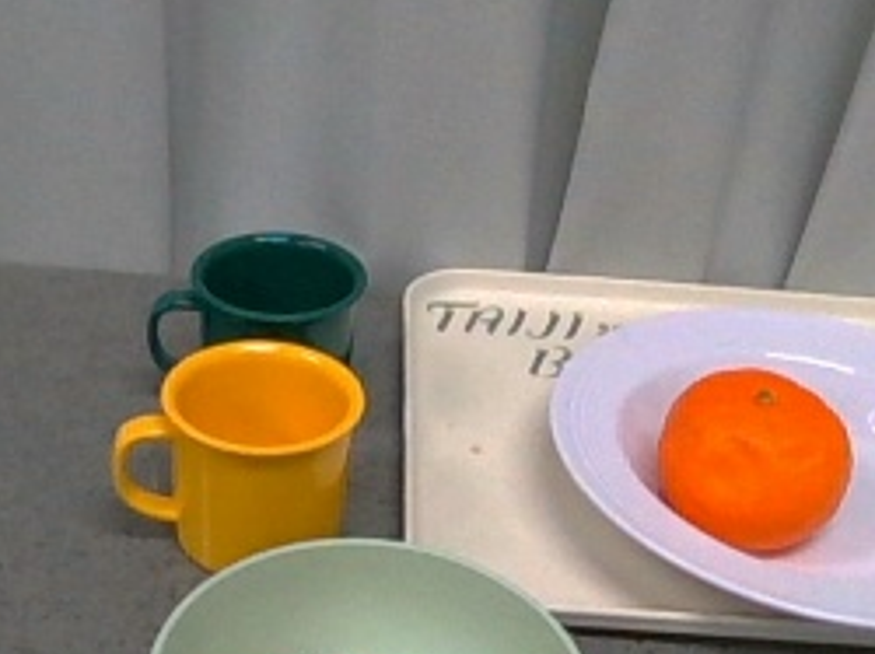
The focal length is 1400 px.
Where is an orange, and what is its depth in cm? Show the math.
Position in the image: (754, 456)
Endpoints: (670, 417), (843, 503)
Span in the image = √((843 − 670)² + (503 − 417)²) = 193 px
Real span ≈ 7.5 cm
Distance from the camera = focal length × real span / span in the image = 1400 × 7.5 / 193 = 54.4 cm
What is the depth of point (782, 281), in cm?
74.6
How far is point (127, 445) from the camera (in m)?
0.54
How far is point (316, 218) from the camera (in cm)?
74.4
